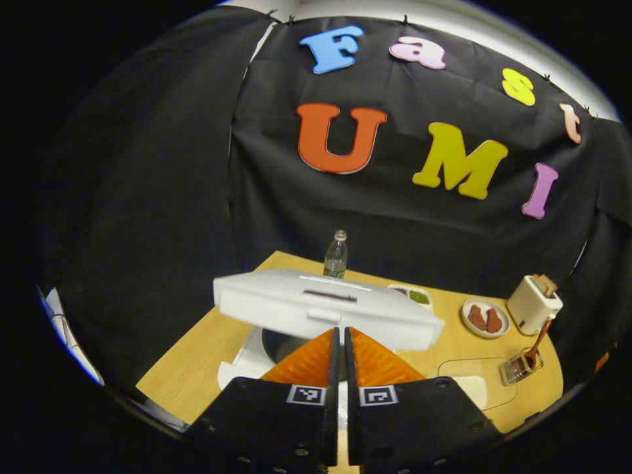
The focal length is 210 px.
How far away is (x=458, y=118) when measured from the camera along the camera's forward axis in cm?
47.2

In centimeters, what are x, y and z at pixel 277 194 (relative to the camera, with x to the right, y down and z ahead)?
(-14.7, -17.9, 76.6)

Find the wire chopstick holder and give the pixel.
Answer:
(519, 368)

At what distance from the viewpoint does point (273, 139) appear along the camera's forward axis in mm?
674

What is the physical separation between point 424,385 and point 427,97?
2.591ft

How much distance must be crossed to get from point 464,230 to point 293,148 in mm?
718

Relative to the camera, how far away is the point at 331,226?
76.9 centimetres

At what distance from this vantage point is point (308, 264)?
732 millimetres

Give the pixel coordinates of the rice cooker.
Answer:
[246,359]

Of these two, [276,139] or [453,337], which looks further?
[276,139]

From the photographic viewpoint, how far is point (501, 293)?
0.66m

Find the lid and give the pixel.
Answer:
(324,306)

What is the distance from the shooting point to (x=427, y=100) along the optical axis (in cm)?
47.7

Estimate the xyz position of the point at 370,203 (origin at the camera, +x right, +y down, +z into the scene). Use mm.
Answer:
(186, -135, 704)

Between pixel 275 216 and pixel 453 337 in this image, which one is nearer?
pixel 453 337

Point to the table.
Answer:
[193,368]

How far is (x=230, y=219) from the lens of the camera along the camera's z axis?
84.4cm

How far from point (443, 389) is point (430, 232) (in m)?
0.74

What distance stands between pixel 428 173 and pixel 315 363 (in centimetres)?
72.2

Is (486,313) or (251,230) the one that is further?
(251,230)

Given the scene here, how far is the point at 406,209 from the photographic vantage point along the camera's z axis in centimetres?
68.3
